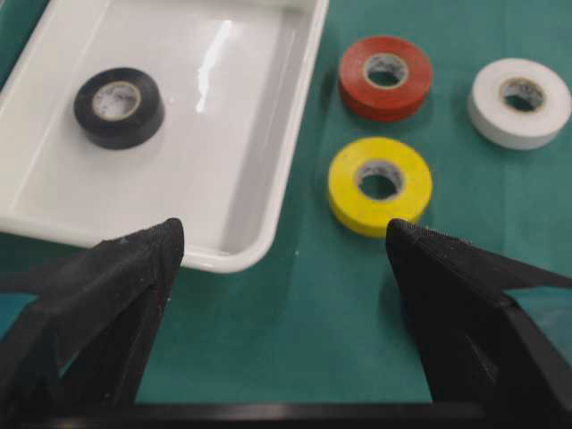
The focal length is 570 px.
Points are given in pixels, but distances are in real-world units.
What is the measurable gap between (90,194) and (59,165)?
0.123 feet

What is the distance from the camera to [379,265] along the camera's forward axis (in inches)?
15.76

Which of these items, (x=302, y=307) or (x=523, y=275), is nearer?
(x=523, y=275)

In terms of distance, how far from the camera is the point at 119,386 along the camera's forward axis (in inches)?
4.92

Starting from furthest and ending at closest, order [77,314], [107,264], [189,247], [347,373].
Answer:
1. [189,247]
2. [347,373]
3. [107,264]
4. [77,314]

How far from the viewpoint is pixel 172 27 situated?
1.650 feet

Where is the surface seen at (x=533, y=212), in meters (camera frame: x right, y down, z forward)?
(0.187, 0.002, 0.418)

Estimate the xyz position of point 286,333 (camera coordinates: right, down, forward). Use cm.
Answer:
(0.5, 8.3, 37.9)

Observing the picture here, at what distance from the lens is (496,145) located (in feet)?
1.46

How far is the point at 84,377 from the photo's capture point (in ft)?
0.42

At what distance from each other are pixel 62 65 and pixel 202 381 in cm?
28.4

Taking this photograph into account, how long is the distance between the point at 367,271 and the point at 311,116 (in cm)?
13.8

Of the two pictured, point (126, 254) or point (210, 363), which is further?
point (210, 363)

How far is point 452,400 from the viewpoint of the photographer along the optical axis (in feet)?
0.40

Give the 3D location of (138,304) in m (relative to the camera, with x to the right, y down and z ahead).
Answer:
(-0.034, 0.023, 0.141)

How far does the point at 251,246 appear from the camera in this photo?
0.36 metres

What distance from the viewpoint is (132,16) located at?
0.51m

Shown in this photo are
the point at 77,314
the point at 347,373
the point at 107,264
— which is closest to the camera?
the point at 77,314

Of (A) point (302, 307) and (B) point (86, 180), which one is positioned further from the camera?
(B) point (86, 180)

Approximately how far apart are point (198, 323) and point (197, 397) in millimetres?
48

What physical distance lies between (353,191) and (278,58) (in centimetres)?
15.0

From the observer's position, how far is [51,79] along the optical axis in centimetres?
46.0

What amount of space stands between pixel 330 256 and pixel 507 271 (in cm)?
29.2
